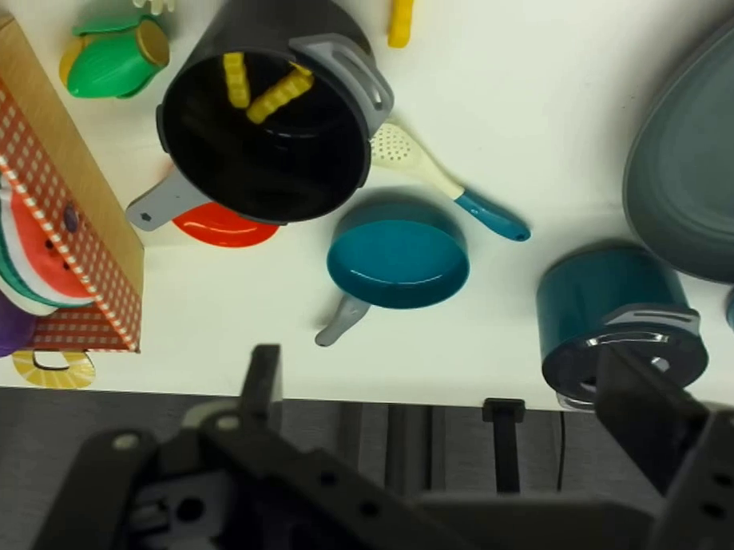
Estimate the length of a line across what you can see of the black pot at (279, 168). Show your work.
Real size ≈ 12.7 cm
Opposite edges: (157, 114), (387, 114)
Apparent size = 387 - 157 = 230 px
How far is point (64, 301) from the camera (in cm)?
44.7
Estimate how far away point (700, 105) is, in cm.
35.7
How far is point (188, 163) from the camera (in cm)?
34.8
